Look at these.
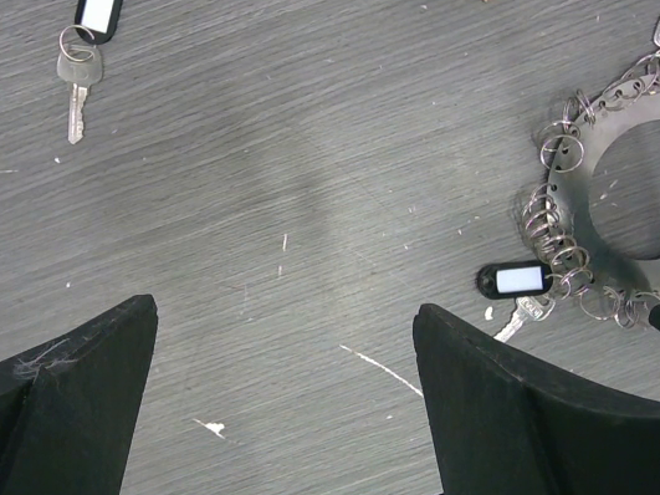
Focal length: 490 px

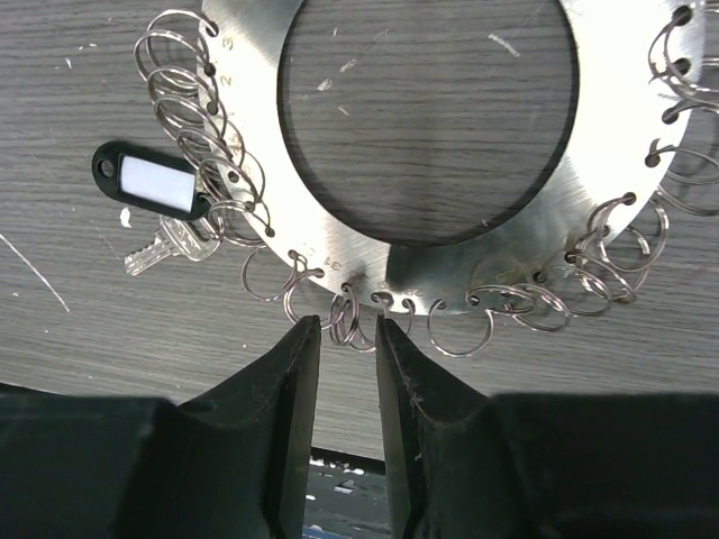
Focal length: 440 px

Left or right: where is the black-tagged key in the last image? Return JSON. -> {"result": "left"}
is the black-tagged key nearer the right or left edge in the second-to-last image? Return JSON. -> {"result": "right"}
